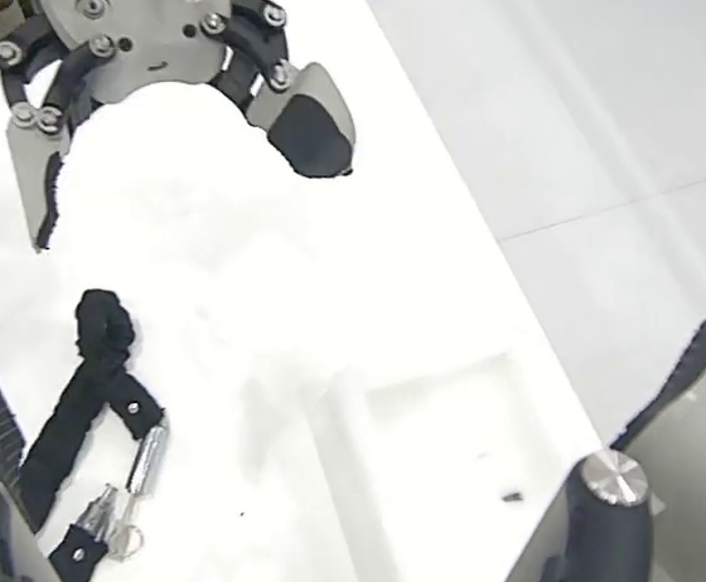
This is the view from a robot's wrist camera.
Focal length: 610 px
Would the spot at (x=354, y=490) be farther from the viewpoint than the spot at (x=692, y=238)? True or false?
false
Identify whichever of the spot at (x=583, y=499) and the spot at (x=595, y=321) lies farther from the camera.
the spot at (x=595, y=321)
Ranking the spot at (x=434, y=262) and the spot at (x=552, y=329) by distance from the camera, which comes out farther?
the spot at (x=552, y=329)
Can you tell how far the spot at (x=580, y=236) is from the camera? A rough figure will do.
130 cm
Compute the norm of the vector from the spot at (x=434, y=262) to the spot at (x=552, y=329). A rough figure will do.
73 cm
